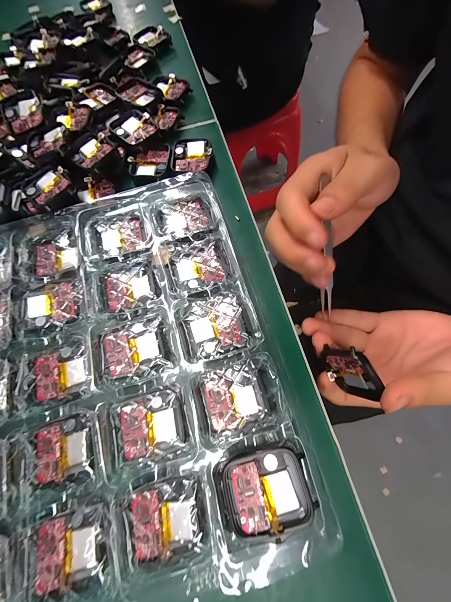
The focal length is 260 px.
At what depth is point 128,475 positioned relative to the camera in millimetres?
148

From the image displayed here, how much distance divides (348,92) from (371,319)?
29.6cm

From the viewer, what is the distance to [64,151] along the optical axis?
0.716 ft

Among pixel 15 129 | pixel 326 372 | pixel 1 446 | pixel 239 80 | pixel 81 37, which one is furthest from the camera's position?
pixel 239 80

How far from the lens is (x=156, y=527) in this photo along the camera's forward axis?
14.5 centimetres

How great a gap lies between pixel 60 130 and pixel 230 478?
0.30 m

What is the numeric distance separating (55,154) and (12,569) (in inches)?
11.02

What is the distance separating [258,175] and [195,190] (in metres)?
1.11

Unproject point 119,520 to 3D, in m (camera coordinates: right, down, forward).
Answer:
(-0.058, 0.120, 0.140)

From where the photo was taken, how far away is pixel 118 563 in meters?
0.13

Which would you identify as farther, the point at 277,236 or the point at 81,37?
the point at 81,37

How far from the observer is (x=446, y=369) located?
0.18m

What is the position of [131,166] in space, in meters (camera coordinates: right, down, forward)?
(-0.089, -0.126, 0.241)

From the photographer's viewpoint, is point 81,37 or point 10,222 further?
point 81,37

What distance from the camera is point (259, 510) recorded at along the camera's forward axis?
0.14 m

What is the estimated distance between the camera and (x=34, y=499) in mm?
146

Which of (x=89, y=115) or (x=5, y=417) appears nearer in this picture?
(x=5, y=417)

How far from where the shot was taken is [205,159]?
0.787 feet

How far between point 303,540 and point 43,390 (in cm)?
17.8

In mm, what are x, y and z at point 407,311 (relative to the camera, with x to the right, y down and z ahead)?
(164, 10, 232)

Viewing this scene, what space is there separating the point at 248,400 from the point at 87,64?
39.0cm

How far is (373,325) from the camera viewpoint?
0.749 ft

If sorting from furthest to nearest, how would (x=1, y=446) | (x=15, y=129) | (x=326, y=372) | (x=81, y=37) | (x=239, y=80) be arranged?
1. (x=239, y=80)
2. (x=81, y=37)
3. (x=15, y=129)
4. (x=326, y=372)
5. (x=1, y=446)
